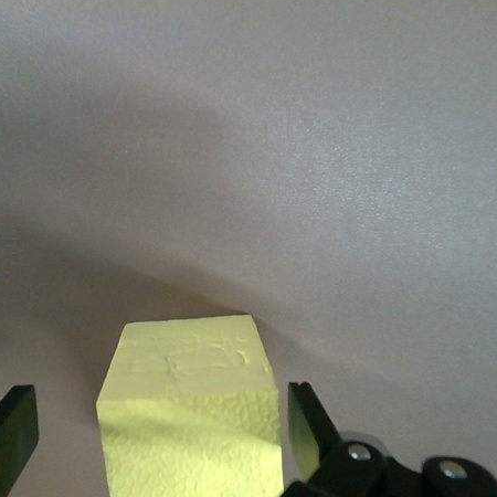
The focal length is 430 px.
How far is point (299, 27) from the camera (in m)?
0.169
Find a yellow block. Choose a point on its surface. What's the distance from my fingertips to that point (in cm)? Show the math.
Where the fingertips would meet: pixel (163, 389), depth ≈ 16.4 cm
Yellow block: pixel (187, 405), depth ≈ 13.6 cm
Forward = object depth - fingertip depth = 13.6 - 16.4 = -2.8 cm
Right of the fingertips ≈ 0.9 cm
Down from the fingertips ≈ -0.5 cm
Total distance = √(forward² + right² + down²) = √((-2.8)² + 0.9² + (-0.5)²) = 3.0 cm
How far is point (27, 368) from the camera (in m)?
0.202
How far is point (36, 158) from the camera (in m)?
0.181
